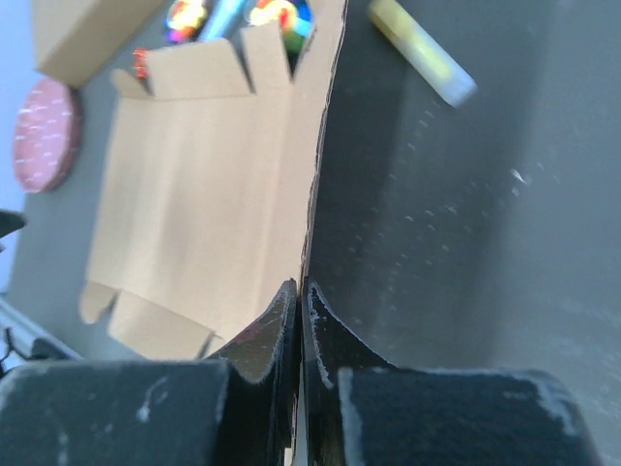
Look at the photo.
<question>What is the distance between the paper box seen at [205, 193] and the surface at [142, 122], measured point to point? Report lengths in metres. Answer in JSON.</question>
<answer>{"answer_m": 0.168}</answer>
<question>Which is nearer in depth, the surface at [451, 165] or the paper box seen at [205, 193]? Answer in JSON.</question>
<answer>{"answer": "surface at [451, 165]"}</answer>
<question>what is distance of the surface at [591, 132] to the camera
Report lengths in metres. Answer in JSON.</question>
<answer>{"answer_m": 0.242}</answer>
